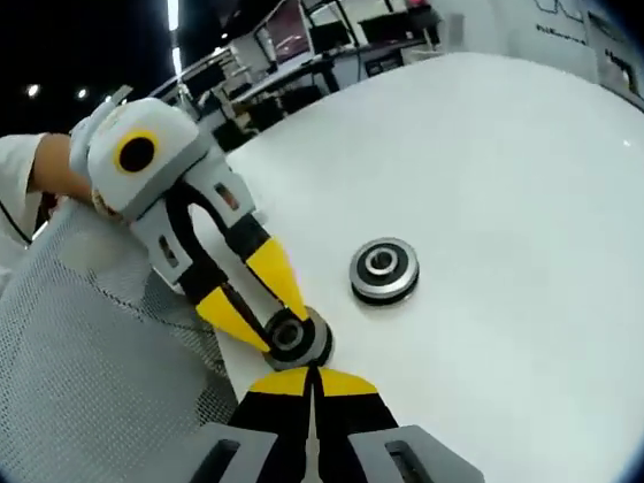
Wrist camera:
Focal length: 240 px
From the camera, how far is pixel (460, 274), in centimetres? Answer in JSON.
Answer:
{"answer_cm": 13.4}
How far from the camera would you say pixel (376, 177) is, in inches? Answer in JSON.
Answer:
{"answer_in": 9.2}
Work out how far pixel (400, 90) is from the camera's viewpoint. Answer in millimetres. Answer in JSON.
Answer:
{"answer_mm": 419}
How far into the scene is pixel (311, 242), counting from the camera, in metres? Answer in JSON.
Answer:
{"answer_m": 0.205}
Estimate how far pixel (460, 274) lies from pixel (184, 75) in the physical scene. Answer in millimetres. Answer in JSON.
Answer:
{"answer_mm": 6143}
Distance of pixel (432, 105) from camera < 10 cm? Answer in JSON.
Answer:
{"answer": false}
